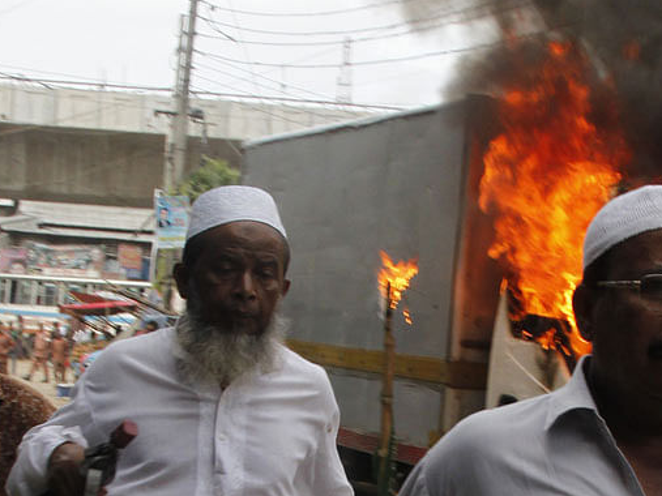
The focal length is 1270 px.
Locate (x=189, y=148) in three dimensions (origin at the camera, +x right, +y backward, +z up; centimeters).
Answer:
(-330, -3043, 234)

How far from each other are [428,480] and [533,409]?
21 cm

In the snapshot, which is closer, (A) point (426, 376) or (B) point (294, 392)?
(B) point (294, 392)

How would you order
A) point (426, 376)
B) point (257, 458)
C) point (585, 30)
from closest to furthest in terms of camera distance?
point (257, 458) → point (426, 376) → point (585, 30)

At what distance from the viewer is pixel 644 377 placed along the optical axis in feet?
6.41

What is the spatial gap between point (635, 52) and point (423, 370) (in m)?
3.41

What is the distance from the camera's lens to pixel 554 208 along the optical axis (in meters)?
9.18

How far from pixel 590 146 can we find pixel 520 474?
850 centimetres

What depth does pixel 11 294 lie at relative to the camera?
51.5 metres

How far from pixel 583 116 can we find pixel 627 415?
28.2ft

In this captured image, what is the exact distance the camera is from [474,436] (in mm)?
2039

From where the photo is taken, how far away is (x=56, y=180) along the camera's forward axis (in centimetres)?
2814

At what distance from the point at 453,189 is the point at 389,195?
1.00 metres

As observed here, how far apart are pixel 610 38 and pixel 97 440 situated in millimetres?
8587

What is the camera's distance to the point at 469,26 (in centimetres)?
1140

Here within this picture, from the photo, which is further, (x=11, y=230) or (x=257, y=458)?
(x=11, y=230)

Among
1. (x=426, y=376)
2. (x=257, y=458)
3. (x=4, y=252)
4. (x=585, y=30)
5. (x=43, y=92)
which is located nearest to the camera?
(x=257, y=458)

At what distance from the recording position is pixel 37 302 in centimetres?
5177

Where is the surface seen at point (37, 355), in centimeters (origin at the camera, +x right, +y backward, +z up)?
(-810, -3598, -300)

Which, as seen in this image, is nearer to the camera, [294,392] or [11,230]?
[294,392]

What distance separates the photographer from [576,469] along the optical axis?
6.33 feet

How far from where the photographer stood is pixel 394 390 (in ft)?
32.1

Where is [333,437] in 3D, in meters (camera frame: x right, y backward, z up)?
(0.01, -3.48, -0.52)
